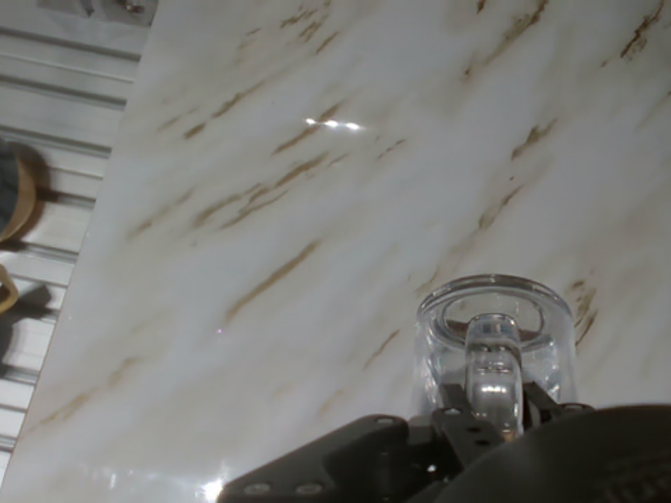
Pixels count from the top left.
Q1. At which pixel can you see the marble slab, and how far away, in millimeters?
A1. 347,166, 512 millimetres

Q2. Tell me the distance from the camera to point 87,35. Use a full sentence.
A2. The distance from the camera to point 87,35 comes out to 559 millimetres.

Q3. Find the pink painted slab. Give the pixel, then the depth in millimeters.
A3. I can't tell, because I don't see any pink painted slab.

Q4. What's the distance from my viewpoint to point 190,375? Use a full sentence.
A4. The z-distance from the camera to point 190,375 is 453 millimetres.

